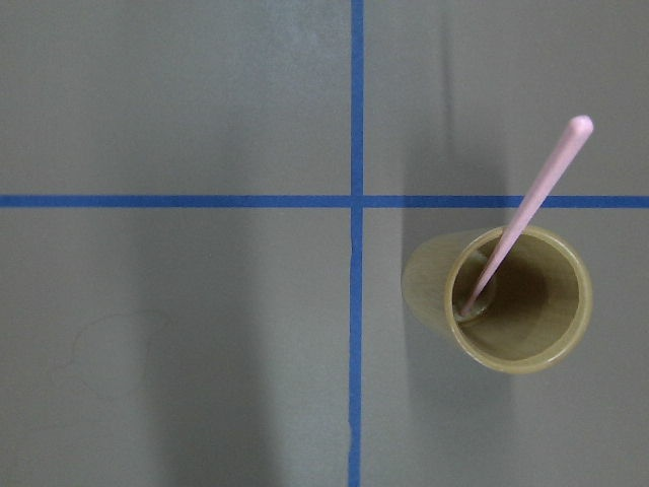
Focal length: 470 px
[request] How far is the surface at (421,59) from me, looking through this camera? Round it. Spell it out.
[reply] Thirty-eight centimetres.
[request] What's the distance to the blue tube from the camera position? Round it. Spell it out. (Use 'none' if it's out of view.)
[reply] none
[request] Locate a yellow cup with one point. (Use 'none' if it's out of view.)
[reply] (528,334)
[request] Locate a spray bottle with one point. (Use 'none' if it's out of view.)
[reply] none
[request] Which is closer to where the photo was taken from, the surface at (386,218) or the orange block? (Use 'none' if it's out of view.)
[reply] none
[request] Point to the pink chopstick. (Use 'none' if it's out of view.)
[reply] (522,218)
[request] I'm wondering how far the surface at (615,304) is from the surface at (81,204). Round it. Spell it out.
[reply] Forty-five centimetres.
